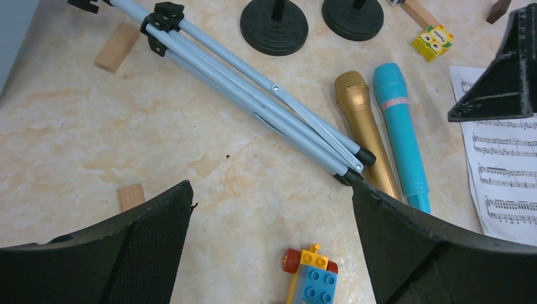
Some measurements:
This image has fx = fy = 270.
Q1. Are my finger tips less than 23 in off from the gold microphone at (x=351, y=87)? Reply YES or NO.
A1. YES

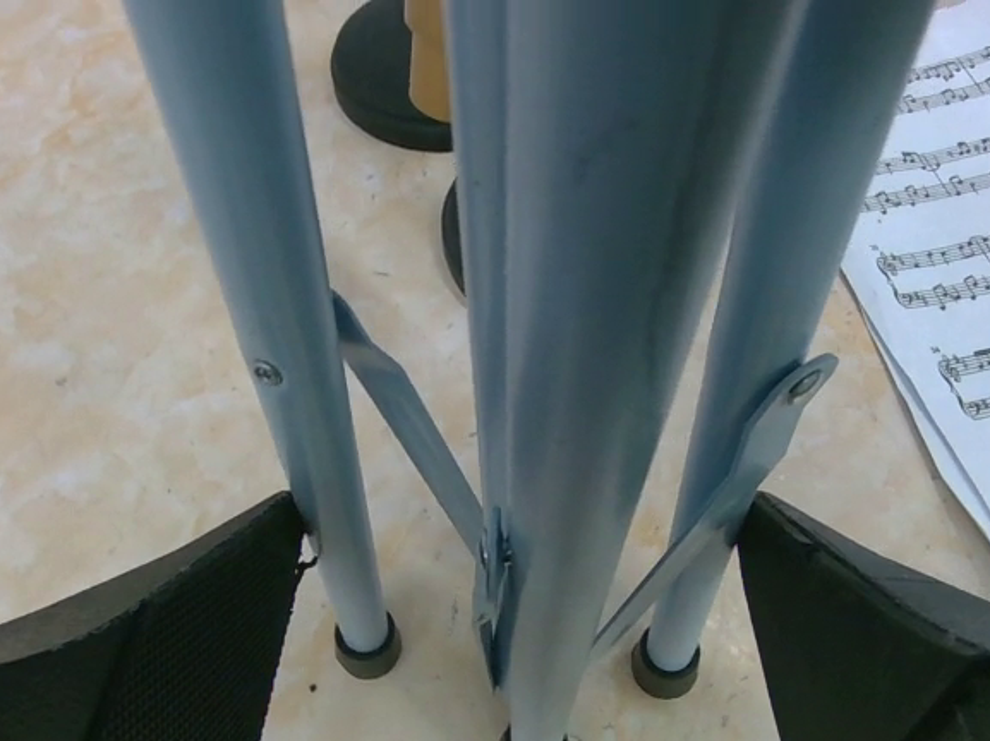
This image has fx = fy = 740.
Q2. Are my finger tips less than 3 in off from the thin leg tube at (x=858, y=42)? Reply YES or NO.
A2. NO

